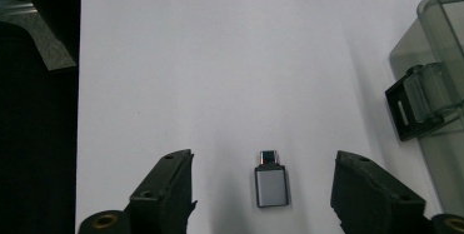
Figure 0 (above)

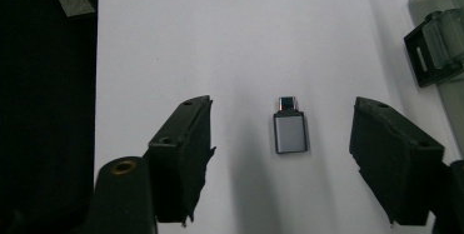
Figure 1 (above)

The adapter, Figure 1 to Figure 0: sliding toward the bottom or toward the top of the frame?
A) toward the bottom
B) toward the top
A)

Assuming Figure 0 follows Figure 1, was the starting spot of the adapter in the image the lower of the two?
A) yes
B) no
B)

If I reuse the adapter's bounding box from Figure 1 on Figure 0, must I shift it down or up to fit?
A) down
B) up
A)

